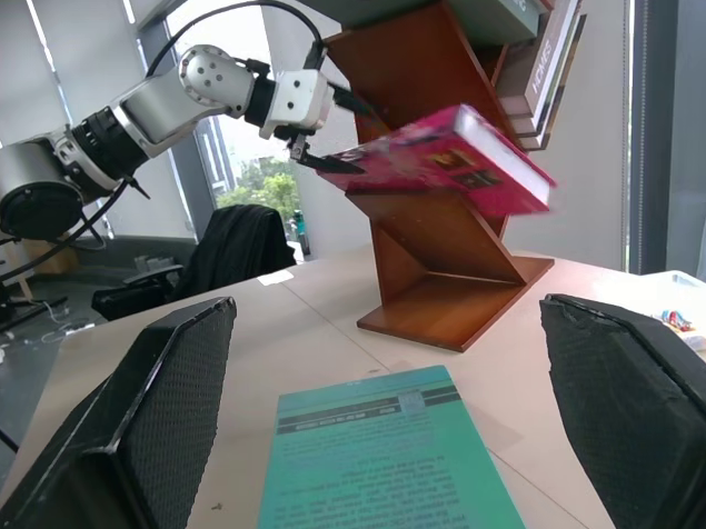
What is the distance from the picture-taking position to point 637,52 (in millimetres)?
735

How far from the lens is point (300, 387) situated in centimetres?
48.4

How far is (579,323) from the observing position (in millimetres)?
85

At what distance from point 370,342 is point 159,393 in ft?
1.595

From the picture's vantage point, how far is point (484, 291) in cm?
59.0

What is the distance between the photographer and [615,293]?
52.7 cm

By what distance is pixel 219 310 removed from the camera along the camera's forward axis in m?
0.095

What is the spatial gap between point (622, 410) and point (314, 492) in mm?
283

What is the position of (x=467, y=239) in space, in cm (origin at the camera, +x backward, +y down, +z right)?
(-52.1, -2.9, 13.5)

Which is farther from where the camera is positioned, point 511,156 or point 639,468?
point 511,156

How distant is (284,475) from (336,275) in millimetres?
509

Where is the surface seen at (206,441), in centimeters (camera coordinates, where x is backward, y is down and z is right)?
(-8.1, 3.3, -2.7)

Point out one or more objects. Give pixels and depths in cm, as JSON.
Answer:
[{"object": "pink book", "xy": [443, 159], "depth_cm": 37.9}]

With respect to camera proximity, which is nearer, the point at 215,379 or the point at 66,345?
the point at 215,379

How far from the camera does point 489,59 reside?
0.500 meters

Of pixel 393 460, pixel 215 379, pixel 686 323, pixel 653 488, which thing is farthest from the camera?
pixel 686 323

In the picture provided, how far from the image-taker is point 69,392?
0.538 meters

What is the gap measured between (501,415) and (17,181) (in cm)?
46.2
